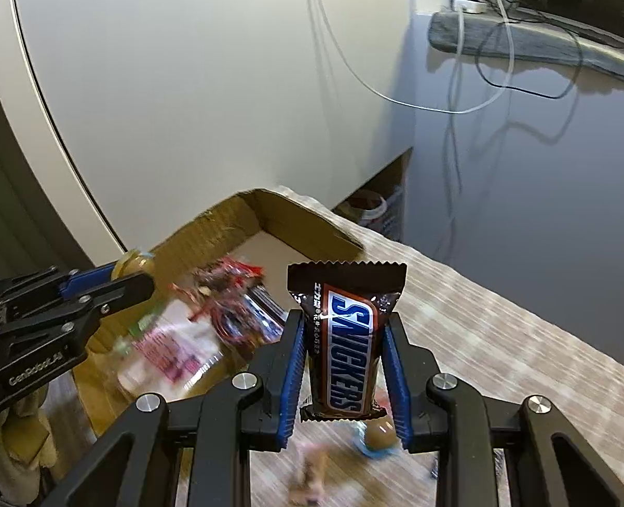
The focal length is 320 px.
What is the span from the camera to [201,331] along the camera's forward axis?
0.236m

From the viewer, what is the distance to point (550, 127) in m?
0.421

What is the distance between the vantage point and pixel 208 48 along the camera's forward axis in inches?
11.13

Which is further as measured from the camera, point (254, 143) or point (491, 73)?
point (491, 73)

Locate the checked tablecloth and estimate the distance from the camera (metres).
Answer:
[520,369], 0.204 metres

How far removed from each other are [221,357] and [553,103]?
0.605m

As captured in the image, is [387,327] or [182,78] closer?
[387,327]

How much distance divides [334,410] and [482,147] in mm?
623

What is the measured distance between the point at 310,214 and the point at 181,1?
261 mm

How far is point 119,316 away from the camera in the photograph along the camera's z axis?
26.9cm

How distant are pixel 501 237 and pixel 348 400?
2.266 feet

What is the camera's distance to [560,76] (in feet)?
1.139

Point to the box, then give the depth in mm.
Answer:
(297, 218), 300 mm

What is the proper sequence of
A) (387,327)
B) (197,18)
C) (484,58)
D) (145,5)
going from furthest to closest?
(484,58) > (197,18) > (145,5) > (387,327)

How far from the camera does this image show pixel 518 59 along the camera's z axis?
15.23 inches

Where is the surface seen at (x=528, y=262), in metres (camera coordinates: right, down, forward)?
(0.500, 0.026, 0.623)

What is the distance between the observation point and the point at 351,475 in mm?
180

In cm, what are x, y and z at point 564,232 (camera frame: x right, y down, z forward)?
(51.7, -3.8, 51.0)

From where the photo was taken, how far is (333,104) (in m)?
0.459
